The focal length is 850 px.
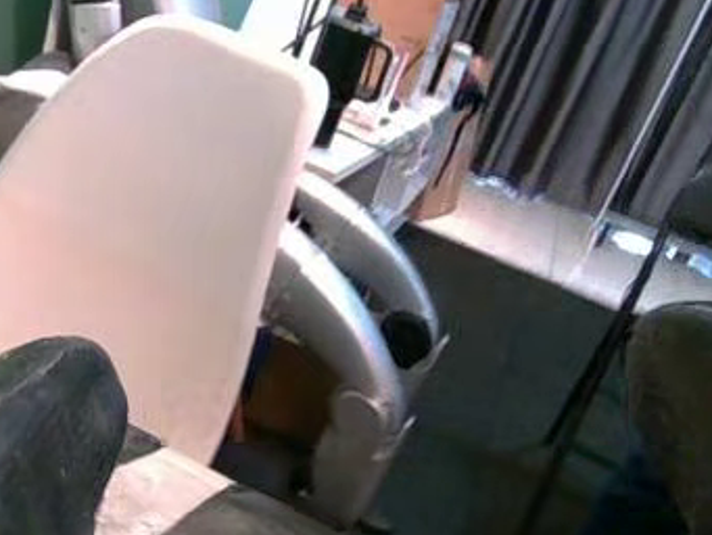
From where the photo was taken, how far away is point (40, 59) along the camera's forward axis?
1033mm

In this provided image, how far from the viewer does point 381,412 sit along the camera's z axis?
44.01 inches

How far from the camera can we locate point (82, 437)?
0.087 meters

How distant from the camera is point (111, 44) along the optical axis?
0.792m

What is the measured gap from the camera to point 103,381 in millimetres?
101

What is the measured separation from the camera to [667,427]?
9.8cm

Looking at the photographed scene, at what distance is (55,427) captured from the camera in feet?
0.260

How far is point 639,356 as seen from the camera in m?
0.106

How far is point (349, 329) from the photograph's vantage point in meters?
1.102
